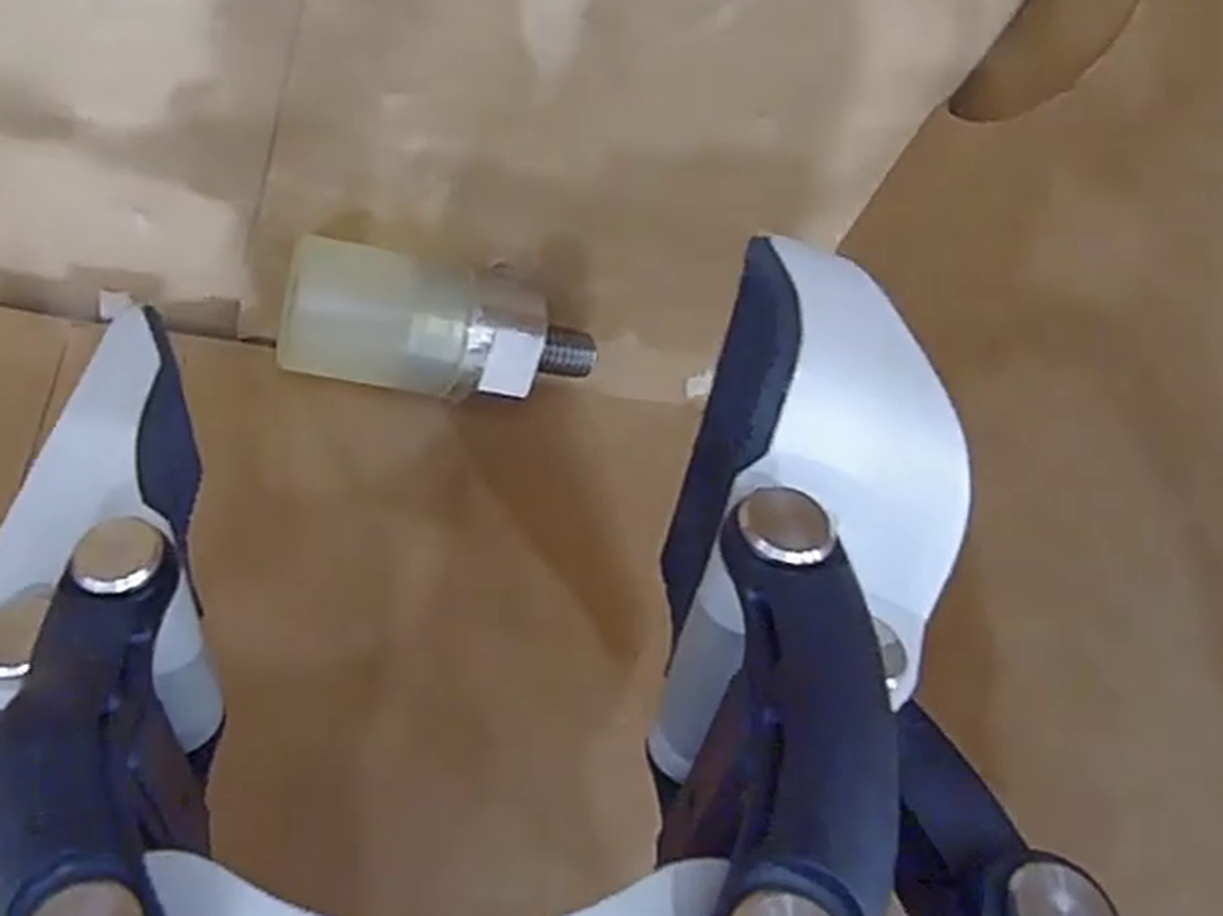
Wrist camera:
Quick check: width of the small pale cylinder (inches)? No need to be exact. 1 inch
